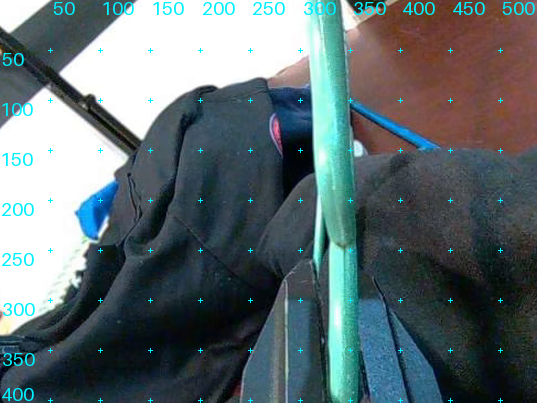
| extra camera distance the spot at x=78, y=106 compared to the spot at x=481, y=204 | 0.776 metres |
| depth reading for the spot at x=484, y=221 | 0.103 metres |
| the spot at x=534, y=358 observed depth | 0.095 metres |
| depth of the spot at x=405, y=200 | 0.123 metres |
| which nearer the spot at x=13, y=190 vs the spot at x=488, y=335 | the spot at x=488, y=335 |
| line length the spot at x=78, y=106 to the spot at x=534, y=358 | 0.917 metres |
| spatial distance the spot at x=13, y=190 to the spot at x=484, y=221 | 0.975 metres |
